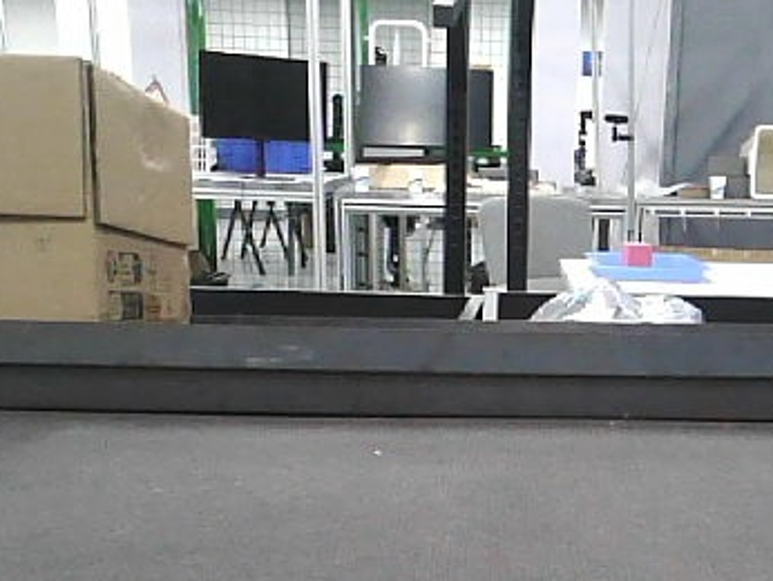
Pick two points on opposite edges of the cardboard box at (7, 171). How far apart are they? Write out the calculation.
Physical size: about 20.9 cm
Edges: (3, 316), (11, 57)
Size in pixels = sqrt((11 - 3)^2 + (316 - 57)^2) = 259 px
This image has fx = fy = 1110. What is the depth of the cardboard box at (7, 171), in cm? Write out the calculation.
Distance = focal length * physical size / size in pixels = 1110 * 20.9 / 259 = 89.6 cm
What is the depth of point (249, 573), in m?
0.621
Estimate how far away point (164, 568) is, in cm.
62.1
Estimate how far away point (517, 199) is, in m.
1.984
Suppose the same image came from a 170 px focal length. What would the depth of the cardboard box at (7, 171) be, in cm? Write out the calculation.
Distance = focal length * physical size / size in pixels = 170 * 20.9 / 259 = 13.7 cm
